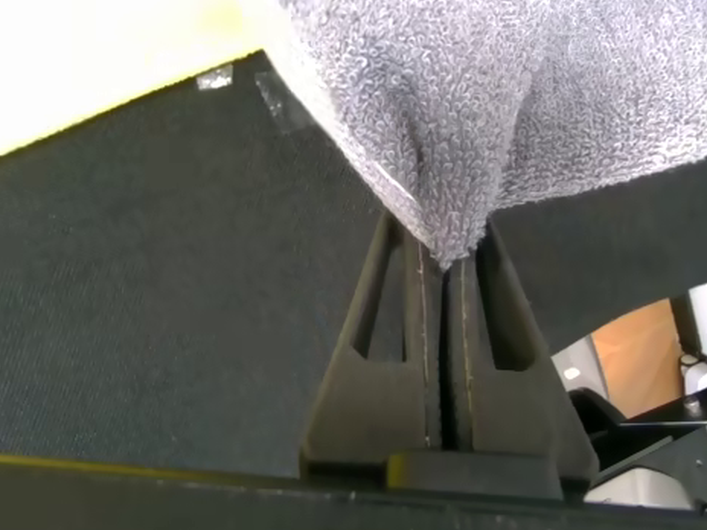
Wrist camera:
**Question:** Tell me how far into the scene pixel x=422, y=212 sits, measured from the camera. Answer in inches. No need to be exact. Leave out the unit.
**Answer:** 4

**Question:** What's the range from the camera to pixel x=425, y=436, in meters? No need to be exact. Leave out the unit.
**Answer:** 0.07

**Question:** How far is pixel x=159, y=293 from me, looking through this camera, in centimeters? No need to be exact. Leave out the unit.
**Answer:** 22

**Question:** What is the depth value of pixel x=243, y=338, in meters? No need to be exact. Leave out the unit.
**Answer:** 0.24

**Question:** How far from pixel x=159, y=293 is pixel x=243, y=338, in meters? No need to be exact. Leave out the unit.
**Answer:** 0.04

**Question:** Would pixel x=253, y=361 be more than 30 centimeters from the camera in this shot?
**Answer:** nope

